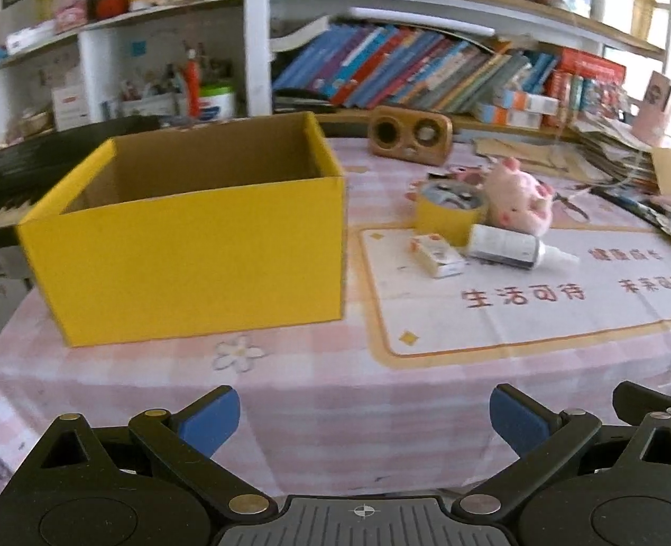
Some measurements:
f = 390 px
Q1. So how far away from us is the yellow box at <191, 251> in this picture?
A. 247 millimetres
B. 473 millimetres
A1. A

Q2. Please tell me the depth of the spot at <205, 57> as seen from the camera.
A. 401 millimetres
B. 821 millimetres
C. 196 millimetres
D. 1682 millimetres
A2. B

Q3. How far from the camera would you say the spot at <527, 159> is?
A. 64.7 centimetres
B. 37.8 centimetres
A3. A

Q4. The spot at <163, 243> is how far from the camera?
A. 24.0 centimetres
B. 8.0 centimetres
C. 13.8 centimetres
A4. A

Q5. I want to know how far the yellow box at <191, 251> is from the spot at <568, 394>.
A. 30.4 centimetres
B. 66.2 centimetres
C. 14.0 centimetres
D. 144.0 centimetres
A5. A

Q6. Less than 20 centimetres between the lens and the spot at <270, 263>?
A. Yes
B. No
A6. B

